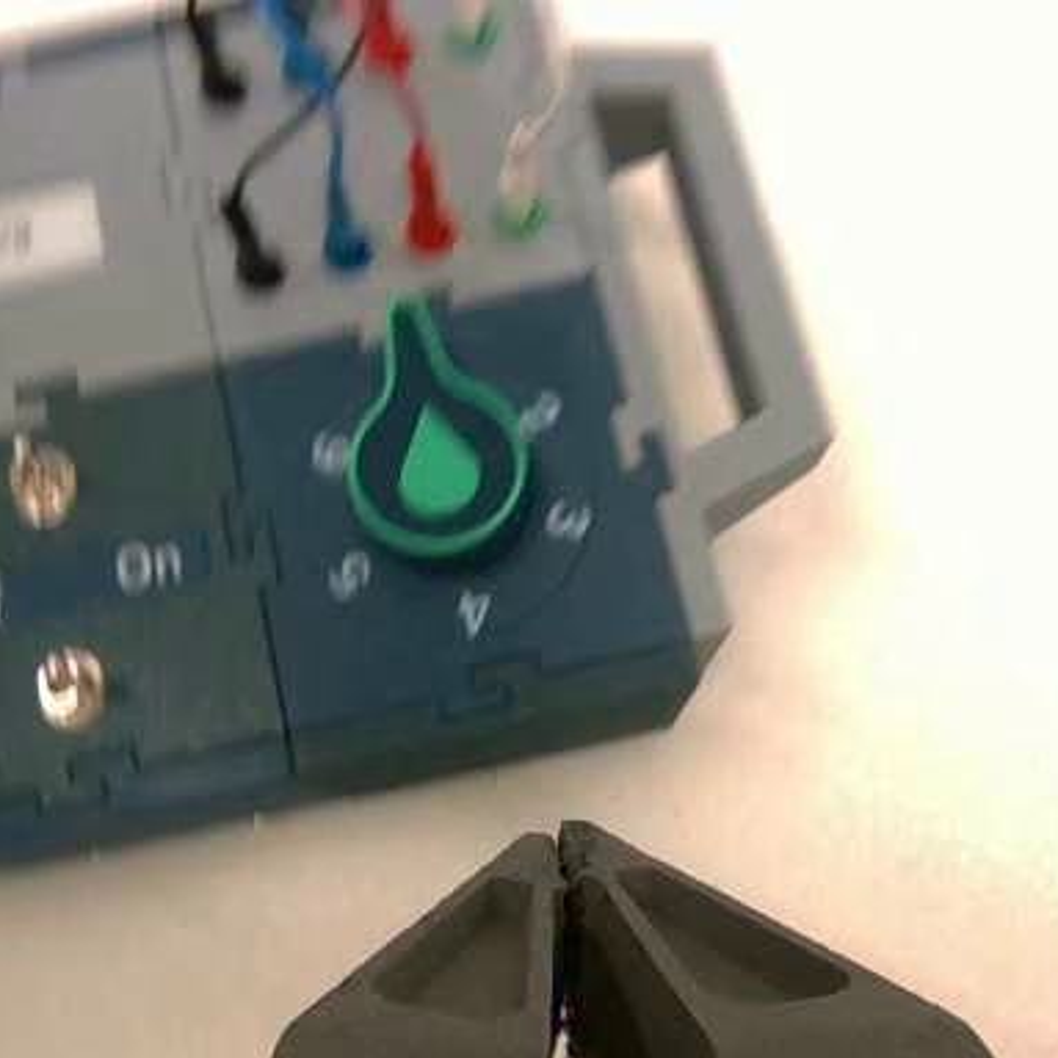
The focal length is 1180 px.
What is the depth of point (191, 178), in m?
0.317
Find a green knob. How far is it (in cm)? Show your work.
Location: (435, 448)
Endpoints: (369, 415), (528, 460)
Span in the image = √((528 − 369)² + (460 − 415)²) = 165 px
Real span ≈ 3.9 cm
Distance from the camera = focal length × real span / span in the image = 1180 × 3.9 / 165 = 27.9 cm
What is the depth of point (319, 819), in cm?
36.6
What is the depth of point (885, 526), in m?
0.378
